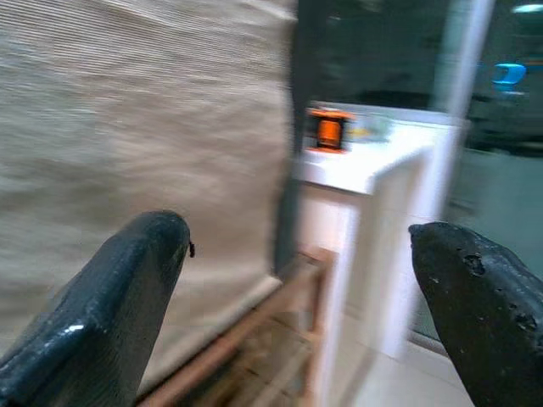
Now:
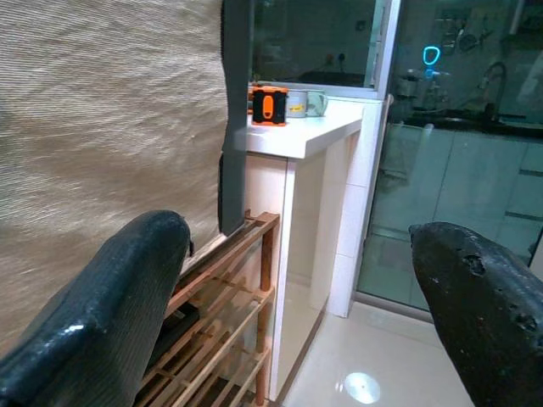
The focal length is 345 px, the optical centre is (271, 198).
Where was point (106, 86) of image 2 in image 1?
[157, 123]
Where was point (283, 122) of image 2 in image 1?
[345, 149]
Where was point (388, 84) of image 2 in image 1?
[463, 106]
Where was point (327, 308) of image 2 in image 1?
[377, 346]
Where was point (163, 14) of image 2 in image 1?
[224, 41]
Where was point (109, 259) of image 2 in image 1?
on the gripper
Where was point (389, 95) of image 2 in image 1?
[460, 118]
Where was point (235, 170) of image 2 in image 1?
[291, 206]
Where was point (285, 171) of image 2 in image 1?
[344, 204]
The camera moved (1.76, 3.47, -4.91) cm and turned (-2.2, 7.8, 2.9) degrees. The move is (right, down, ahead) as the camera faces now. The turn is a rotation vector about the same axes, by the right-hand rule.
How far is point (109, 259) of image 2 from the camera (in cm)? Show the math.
Match in image 1: it moves with the camera, so can't triangulate
Depth ≈ 6.6 cm
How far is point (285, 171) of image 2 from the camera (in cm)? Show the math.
Match in image 1: (344, 204)
Lens distortion: small
With the camera's turn undone = (344, 204) rotated by (2.2, -7.8, -2.9) degrees = (296, 188)
Parallax in y = 188 - 171 = 17 px
Pixels from centre = 188 - 198 = -10 px
Depth = (focal length · move down - pixels from centre · move ahead) / parallax = (345 · 3.47 - (-10) · (-4.91)) / 17 = (1197.15 - 49.1) / 17 = 1148.05 / 17 = 67.5 cm
